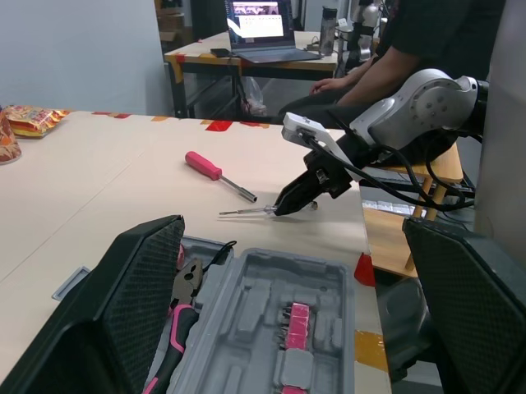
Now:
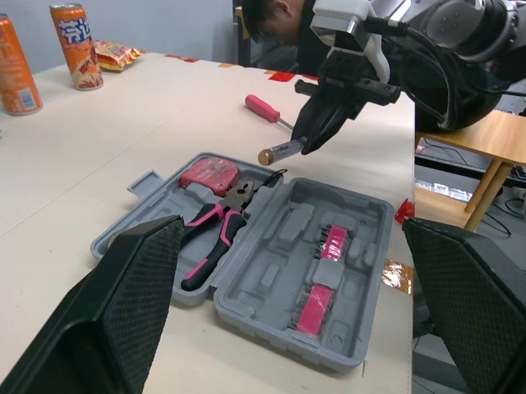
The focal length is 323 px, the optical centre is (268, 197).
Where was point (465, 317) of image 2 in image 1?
on the gripper
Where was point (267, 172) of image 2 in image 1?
[215, 246]
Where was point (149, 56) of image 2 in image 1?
[74, 115]
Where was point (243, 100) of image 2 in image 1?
[183, 158]
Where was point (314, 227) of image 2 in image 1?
[274, 307]
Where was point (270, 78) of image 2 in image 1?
[207, 128]
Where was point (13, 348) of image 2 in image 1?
out of view
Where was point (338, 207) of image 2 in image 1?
[295, 276]
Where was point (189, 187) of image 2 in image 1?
hidden
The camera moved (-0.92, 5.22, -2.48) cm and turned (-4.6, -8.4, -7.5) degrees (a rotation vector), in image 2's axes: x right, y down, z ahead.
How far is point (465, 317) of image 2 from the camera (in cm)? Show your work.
In image 1: it moves with the camera, so can't triangulate
Depth ~ 7.1 cm
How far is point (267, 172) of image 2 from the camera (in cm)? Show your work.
In image 1: (215, 246)
Lens distortion: small
Corrected for the turn = (215, 246) rotated by (4.6, 8.4, 7.5) degrees = (259, 215)
Parallax in y = 215 - 172 = 43 px
Pixels from centre = 215 - 197 = 18 px
Depth = (focal length * move down - pixels from centre * move ahead) / parallax = (323 * 5.22 - 18 * (-2.48)) / 43 = (1686.06 - (-44.64)) / 43 = 1730.7 / 43 = 40.2 cm
